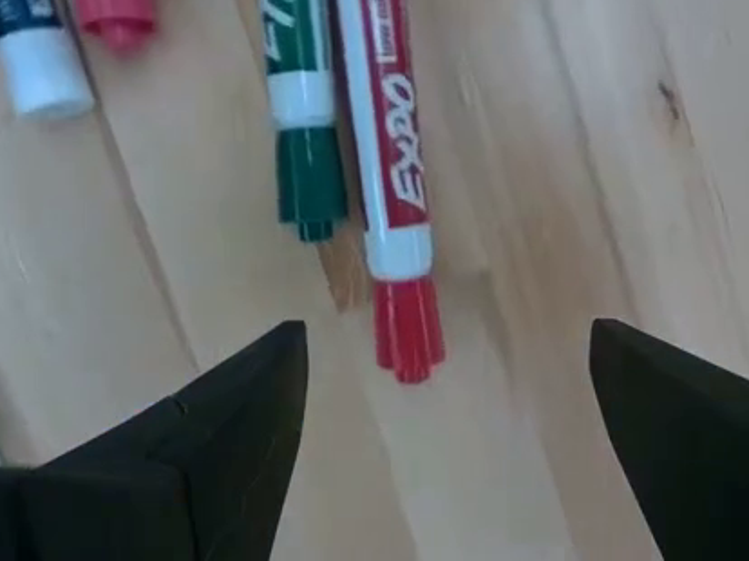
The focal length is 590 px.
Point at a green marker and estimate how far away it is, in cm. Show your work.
Position in the image: (304, 62)
Endpoints: (269, 77), (330, 72)
Apparent size = √((330 - 269)² + (77 - 72)²) = 61 px
Actual size ≈ 1.5 cm
Distance = focal length × actual size / apparent size = 590 × 1.5 / 61 = 14.5 cm
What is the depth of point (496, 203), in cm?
15.9
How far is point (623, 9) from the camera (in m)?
0.15
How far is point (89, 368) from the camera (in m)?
0.17
